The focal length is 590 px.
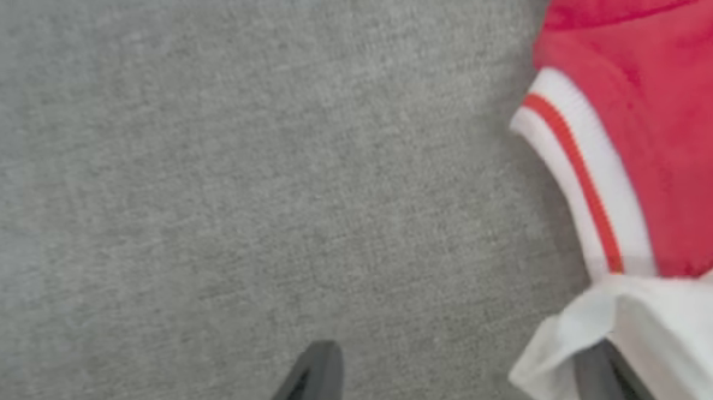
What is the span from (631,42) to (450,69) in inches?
1.83

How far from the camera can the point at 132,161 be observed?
170mm

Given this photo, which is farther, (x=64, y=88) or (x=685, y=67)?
(x=64, y=88)

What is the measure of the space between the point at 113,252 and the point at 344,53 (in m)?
0.079

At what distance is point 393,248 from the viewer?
0.147 m

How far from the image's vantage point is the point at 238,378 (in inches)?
5.81

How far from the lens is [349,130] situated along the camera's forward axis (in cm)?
15.8

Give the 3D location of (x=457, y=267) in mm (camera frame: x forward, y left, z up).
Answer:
(142, -24, -16)

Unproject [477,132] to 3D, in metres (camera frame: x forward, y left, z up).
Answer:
(0.150, -0.031, 0.017)

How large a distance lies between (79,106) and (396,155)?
8.9 centimetres

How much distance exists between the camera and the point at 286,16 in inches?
6.77

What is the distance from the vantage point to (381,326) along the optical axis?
143 mm

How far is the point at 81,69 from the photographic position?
7.18 inches

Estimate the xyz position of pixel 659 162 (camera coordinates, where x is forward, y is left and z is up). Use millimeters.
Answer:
(140, -76, 10)

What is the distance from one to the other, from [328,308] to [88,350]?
62mm

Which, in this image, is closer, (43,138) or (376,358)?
(376,358)

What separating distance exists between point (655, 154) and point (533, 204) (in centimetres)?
3.4

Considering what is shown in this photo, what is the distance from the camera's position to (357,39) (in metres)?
0.165

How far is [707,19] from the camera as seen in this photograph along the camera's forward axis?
0.470 feet

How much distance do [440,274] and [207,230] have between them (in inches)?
2.39
